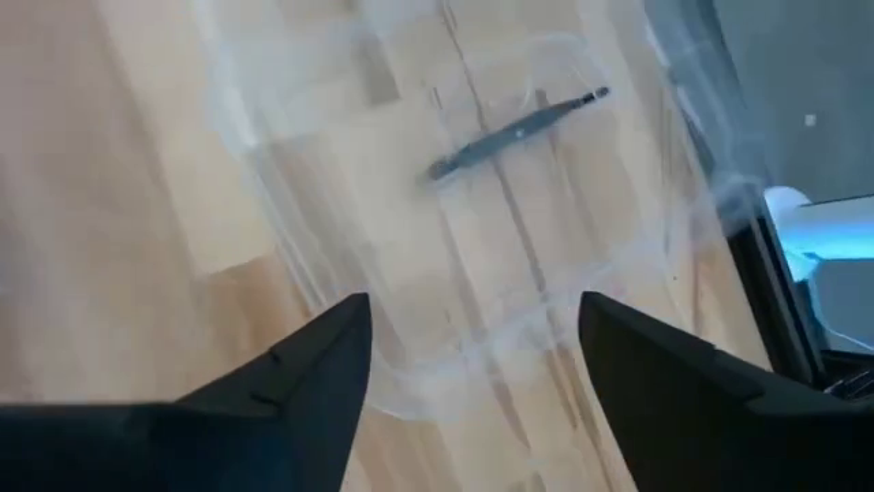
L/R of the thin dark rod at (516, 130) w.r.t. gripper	right
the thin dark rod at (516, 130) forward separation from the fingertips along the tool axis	7 inches
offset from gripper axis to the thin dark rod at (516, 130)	right: 1 inch and up: 1 inch
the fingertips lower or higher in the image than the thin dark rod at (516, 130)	lower
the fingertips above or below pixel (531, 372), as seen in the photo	above
